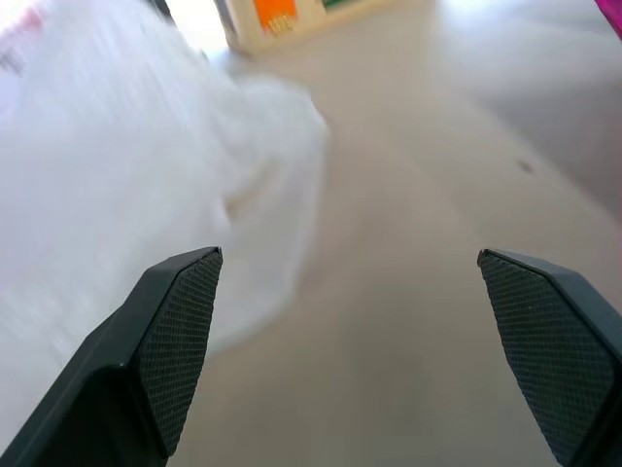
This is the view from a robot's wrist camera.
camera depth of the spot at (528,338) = 81 mm.
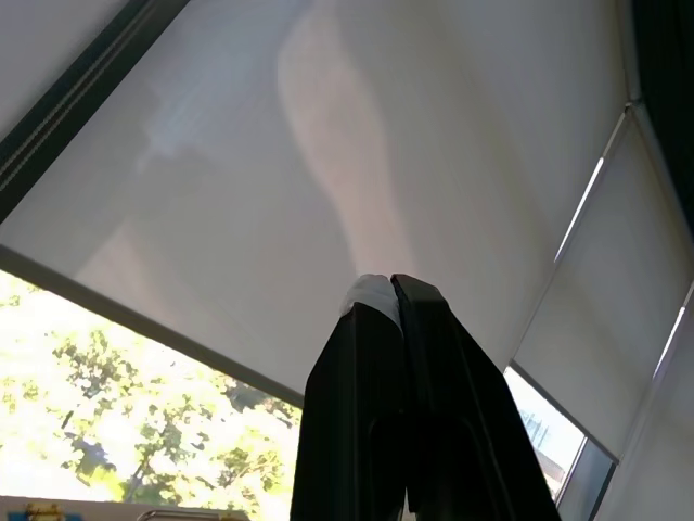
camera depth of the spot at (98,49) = 585 mm.
